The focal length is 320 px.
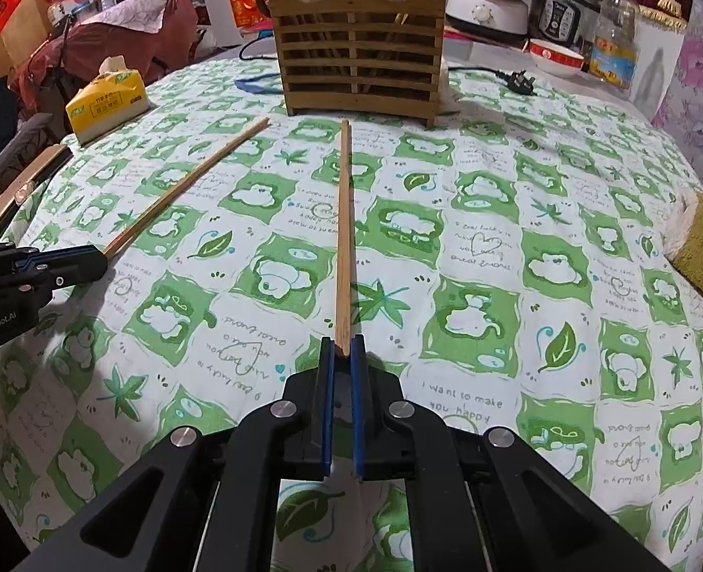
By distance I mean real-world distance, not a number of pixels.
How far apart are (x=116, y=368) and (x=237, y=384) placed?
0.066m

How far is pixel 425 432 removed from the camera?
67 mm

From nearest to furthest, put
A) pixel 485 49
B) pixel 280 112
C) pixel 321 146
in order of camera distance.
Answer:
pixel 321 146
pixel 280 112
pixel 485 49

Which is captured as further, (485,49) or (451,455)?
(485,49)

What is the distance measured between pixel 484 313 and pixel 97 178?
0.341 meters

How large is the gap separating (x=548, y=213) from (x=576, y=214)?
0.026 m

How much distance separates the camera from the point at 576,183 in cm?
19.5

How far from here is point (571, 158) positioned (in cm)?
21.6

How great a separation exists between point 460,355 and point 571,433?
0.062 metres

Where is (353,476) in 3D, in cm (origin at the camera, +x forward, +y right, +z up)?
(9.9, 0.1, -6.8)

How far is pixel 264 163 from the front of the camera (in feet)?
0.711

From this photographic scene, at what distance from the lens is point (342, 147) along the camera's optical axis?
0.221m

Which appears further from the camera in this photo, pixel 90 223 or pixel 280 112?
pixel 280 112

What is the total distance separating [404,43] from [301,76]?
0.318ft

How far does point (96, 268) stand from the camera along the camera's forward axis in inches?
5.85

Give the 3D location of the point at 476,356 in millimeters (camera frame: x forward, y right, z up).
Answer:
(125, 52, -30)

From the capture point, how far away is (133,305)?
0.143 m

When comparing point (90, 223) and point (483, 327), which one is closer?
point (483, 327)

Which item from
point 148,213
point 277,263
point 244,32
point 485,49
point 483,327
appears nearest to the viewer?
point 483,327

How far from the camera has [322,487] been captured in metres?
0.097

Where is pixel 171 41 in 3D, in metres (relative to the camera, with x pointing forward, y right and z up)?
(1.245, -1.061, 1.418)

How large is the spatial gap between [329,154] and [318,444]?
0.202m

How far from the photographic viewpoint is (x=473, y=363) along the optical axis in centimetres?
12.3
